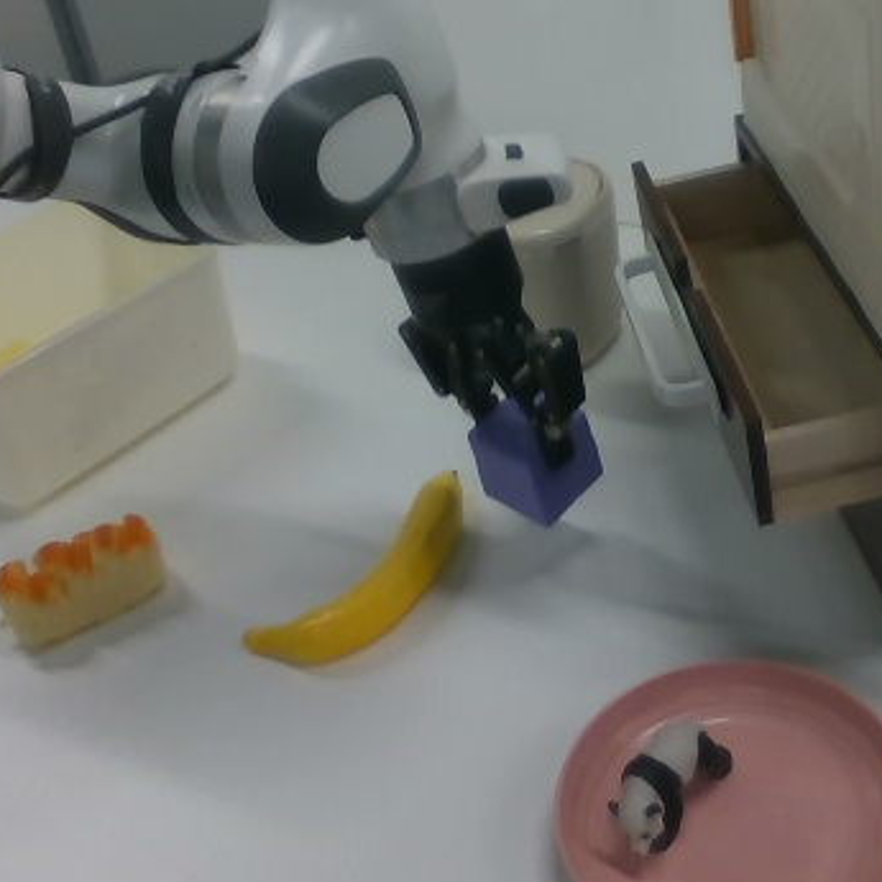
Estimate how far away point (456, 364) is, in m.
0.994
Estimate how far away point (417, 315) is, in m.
0.949
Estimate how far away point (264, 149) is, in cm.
78.6
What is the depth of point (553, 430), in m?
0.990
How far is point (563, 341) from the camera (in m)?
0.947
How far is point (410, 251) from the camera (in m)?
0.907
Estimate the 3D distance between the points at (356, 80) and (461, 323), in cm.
18.2
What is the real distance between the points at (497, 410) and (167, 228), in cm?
27.6
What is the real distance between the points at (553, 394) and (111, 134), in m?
0.302
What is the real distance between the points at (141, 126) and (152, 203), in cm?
4.2
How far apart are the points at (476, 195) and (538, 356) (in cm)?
10.9
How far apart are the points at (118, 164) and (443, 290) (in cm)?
20.0
